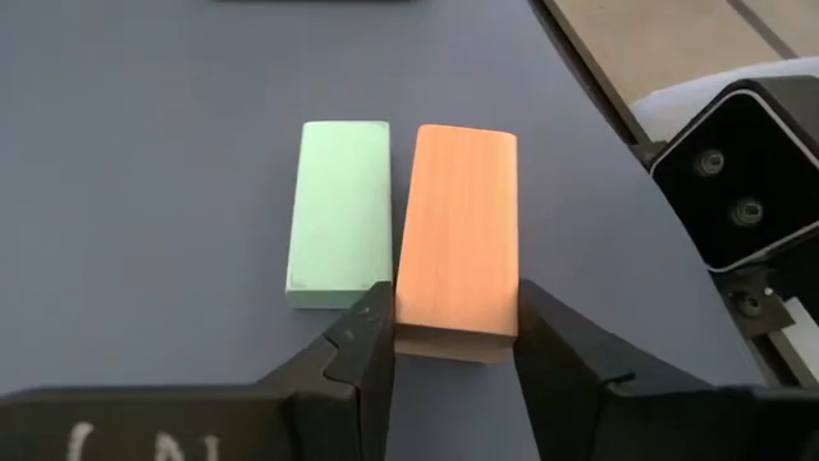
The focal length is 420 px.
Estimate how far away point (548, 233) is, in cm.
13.0
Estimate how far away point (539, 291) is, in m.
0.097
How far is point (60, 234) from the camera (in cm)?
12.0
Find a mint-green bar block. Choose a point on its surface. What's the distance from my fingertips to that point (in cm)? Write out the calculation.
Where the fingertips would meet: at (451, 307), depth ≈ 11.0 cm
Mint-green bar block: at (339, 260), depth ≈ 10.7 cm
Ahead = object depth − fingertip depth = 10.7 − 11.0 = -0.3 cm
Right of the fingertips ≈ -2.9 cm
Down from the fingertips ≈ -1.2 cm
Distance = √(ahead² + right² + down²) = √((-0.3)² + (-2.9)² + (-1.2)²) = 3.2 cm
